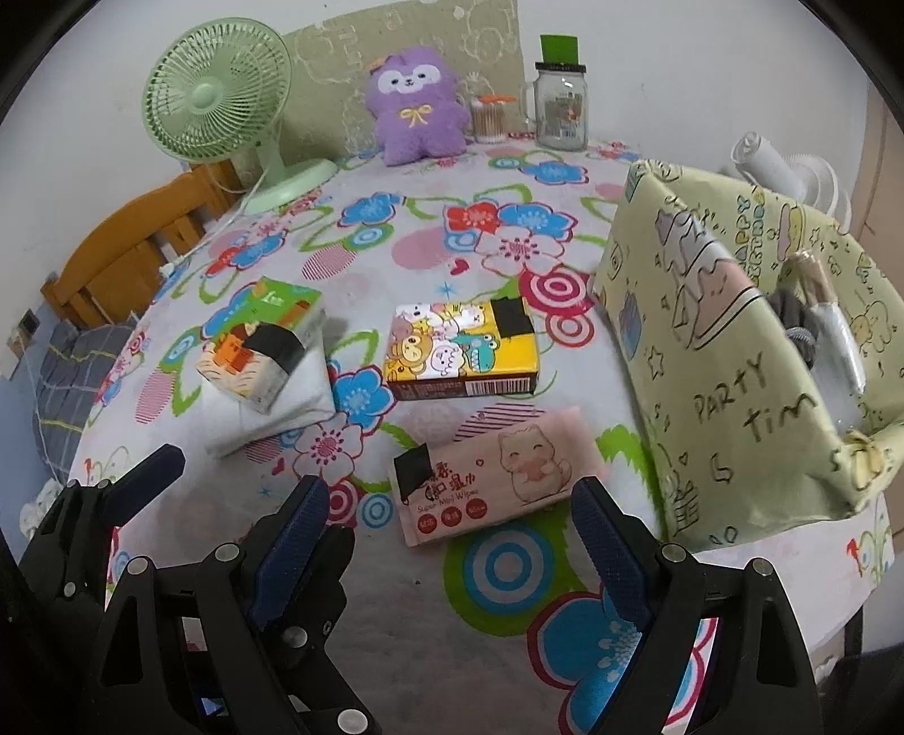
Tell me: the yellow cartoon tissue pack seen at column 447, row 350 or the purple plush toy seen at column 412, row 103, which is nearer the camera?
yellow cartoon tissue pack
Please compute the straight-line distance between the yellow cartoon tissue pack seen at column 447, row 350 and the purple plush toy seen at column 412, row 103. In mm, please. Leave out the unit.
426
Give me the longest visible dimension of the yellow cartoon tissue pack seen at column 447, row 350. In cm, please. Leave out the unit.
7.3
